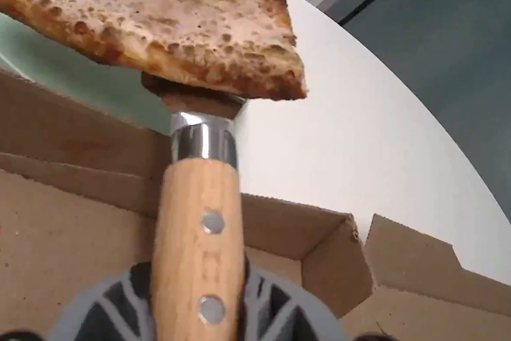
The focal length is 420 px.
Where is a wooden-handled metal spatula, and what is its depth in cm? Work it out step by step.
Position in the image: (196, 269)
Opposite edges: (151, 291), (242, 294)
Size in the image = sqrt((242 - 151)**2 + (294 - 291)**2) = 91 px
Real size ~ 2.0 cm
Distance from the camera = focal length * real size / size in the image = 420 * 2.0 / 91 = 9.2 cm
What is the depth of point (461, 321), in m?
0.302
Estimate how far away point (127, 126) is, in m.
0.157
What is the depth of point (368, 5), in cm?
102.6
